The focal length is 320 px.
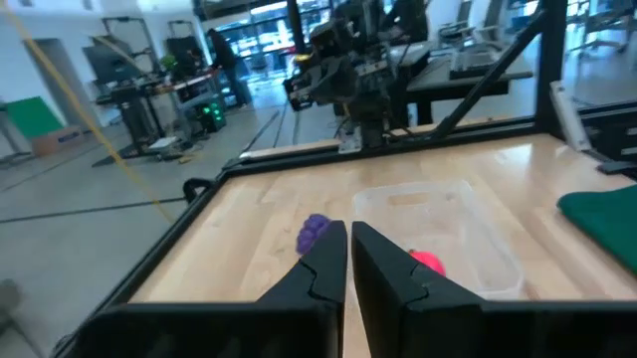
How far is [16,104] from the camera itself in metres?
5.042

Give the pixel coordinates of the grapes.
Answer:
(314, 232)

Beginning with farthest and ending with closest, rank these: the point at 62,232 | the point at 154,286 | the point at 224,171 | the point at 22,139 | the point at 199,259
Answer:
1. the point at 22,139
2. the point at 62,232
3. the point at 224,171
4. the point at 199,259
5. the point at 154,286

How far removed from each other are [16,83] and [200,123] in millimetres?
2933

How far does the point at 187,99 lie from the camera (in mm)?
4966

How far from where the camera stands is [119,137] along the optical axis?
5.254 meters

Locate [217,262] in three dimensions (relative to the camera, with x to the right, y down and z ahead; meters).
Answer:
(-0.155, 0.120, 0.482)

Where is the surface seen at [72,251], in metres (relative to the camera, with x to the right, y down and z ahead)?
(-1.923, 0.534, 2.461)

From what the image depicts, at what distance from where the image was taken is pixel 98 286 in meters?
1.985

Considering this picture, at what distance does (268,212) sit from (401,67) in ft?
2.348

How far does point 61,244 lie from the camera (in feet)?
8.532

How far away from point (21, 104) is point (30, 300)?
473.6 centimetres

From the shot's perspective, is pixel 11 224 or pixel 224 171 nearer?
pixel 224 171

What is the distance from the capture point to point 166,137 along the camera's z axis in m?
4.792

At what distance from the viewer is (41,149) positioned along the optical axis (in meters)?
5.317

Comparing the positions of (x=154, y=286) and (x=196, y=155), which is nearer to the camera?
(x=154, y=286)

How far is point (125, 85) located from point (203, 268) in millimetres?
4373

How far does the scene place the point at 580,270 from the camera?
0.338m
